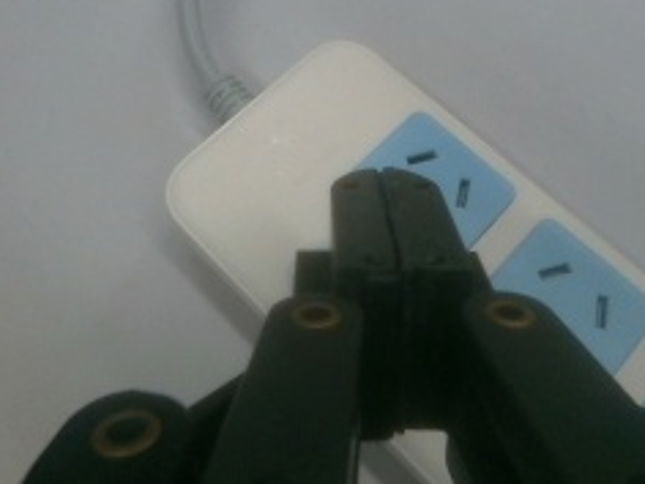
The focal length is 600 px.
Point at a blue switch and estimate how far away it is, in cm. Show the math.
Location: (556, 272)
Opposite edges: (518, 248), (640, 339)
Size in the image = sqrt((640 - 518)**2 + (339 - 248)**2) = 152 px
Physical size ~ 3.4 cm
Depth = focal length * physical size / size in the image = 600 * 3.4 / 152 = 13.4 cm
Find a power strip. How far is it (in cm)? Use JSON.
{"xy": [342, 116], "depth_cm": 15.8}
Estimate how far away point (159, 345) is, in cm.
16.3
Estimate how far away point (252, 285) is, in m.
0.14
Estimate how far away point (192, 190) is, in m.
0.15
